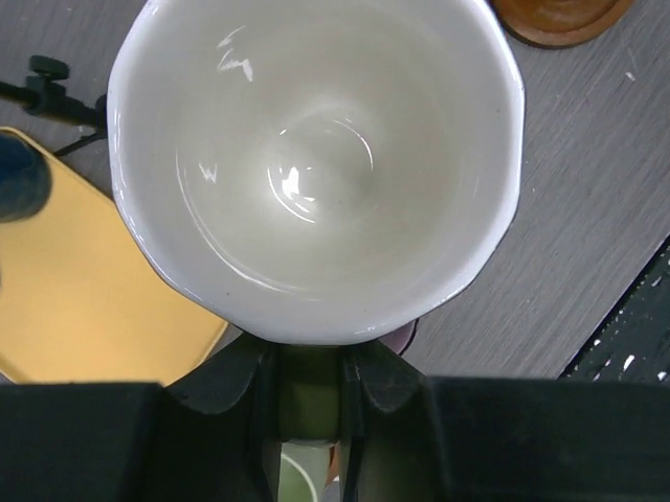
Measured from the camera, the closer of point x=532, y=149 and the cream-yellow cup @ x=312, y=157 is the cream-yellow cup @ x=312, y=157.
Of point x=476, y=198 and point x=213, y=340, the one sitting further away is point x=213, y=340.
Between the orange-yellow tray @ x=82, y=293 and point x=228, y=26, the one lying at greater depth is the orange-yellow tray @ x=82, y=293.
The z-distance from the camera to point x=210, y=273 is 3.7 inches.
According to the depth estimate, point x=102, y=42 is 16.3 inches from the camera.
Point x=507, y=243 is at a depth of 15.2 inches.
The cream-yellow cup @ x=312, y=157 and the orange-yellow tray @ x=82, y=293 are 16.5 inches apart.
